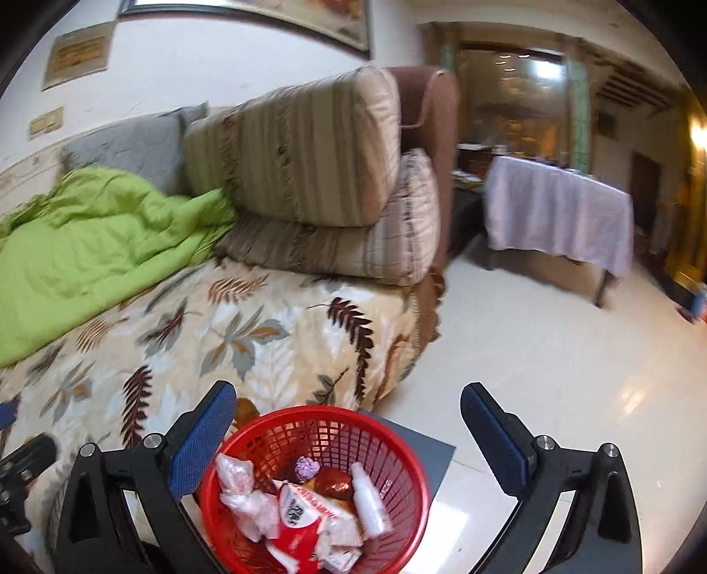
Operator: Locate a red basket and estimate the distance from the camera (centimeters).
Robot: (410, 468), 21.8 cm
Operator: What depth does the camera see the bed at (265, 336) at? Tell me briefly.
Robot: Estimated at 40.4 cm.
